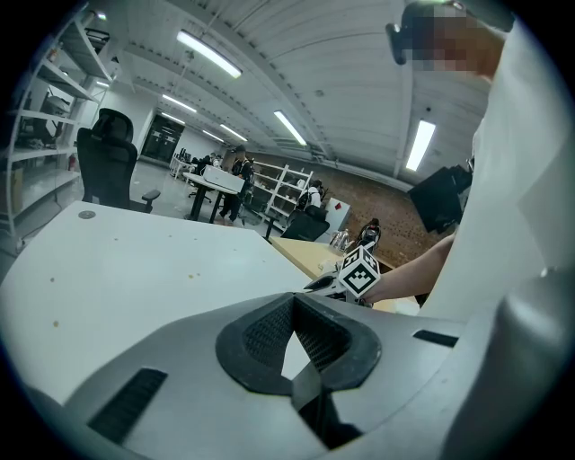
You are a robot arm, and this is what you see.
> For my depth test, please say which of the point at (178, 311) and the point at (368, 151) is the farther object.
point at (368, 151)
> Distance of the point at (182, 232) from the lens in feet?
1.3
> Estimate the distance from the camera to the point at (387, 208). (in feet)
9.9
> Who's farther from the camera here, the point at (394, 258) or the point at (288, 199)?
point at (288, 199)
> Is distance camera to the point at (221, 220) smaller than 4.6 ft?
No
> Any idea how far the point at (178, 311) is from the point at (394, 258) in feet?
12.4
